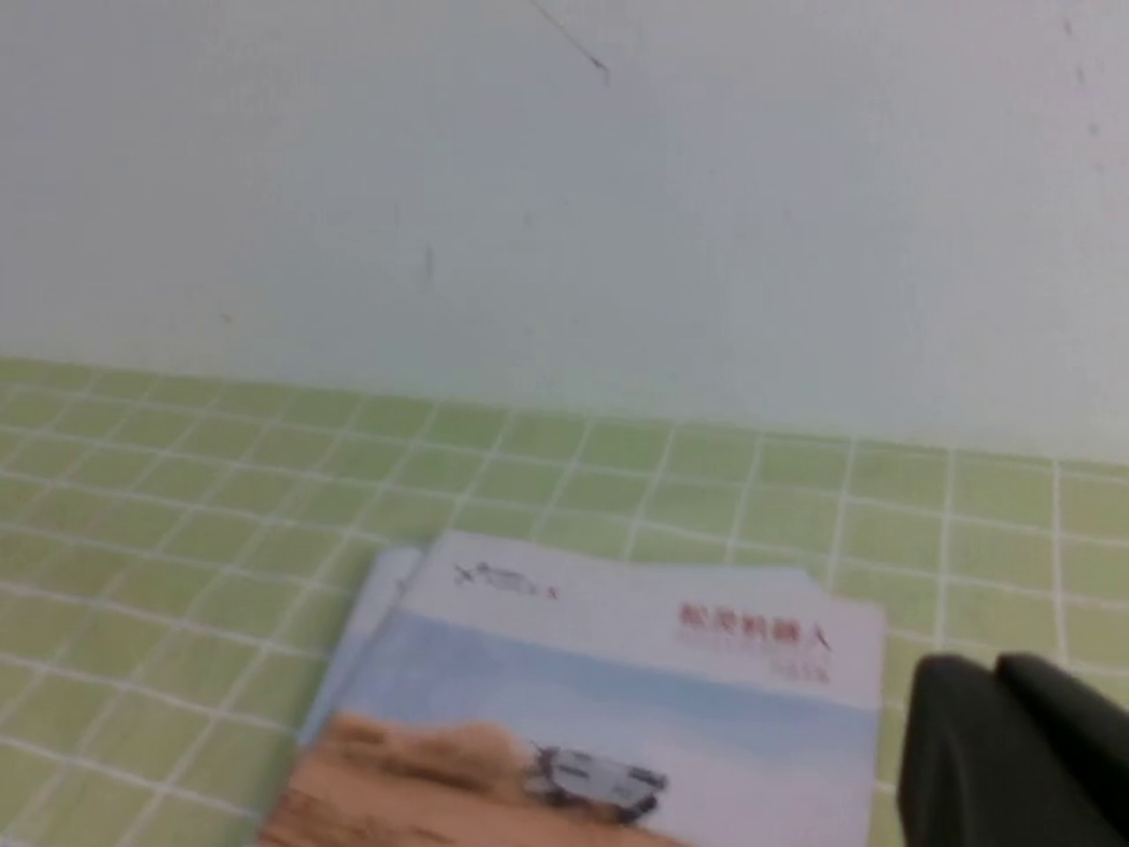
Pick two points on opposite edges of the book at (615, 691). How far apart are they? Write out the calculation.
Actual size ≈ 22.5 cm
Opposite edges: (343, 691), (879, 691)
Size in pixels = 879 - 343 = 536 px
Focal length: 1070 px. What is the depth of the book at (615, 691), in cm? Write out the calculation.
Distance from the camera = focal length × actual size / size in pixels = 1070 × 22.5 / 536 = 44.9 cm
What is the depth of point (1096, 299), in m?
0.501
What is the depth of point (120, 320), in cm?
71.2
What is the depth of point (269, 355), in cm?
68.9
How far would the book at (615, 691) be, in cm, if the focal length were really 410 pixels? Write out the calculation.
Distance from the camera = focal length × actual size / size in pixels = 410 × 22.5 / 536 = 17.2 cm
